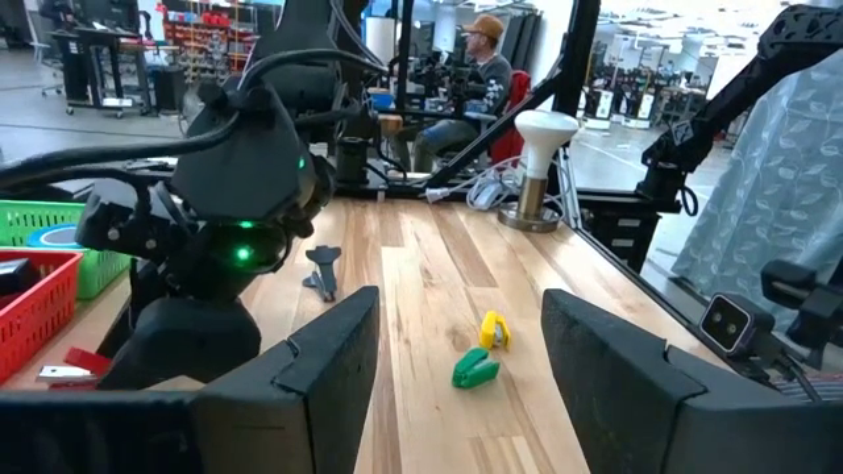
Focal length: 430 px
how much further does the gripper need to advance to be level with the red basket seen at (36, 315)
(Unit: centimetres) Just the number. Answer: 18.1
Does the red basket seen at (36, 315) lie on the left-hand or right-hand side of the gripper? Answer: left
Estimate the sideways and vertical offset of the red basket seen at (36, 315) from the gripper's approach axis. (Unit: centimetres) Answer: left by 30.2; down by 10.4
